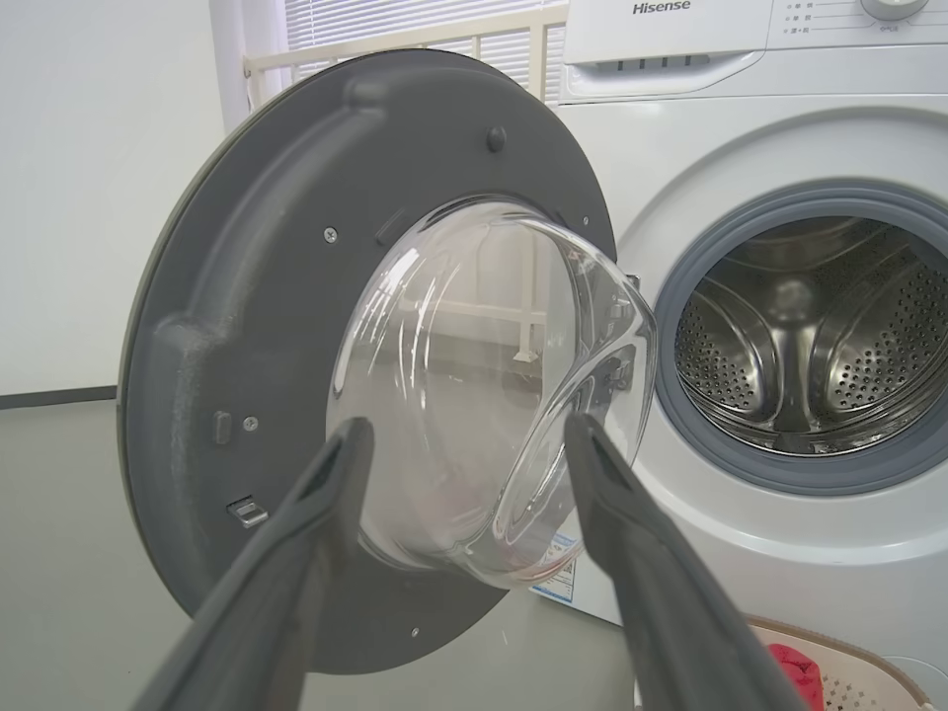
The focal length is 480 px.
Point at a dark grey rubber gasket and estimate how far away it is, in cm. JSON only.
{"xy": [854, 472], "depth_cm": 52.6}
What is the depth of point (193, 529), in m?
0.23
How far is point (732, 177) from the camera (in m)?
0.49
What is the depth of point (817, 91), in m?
0.43
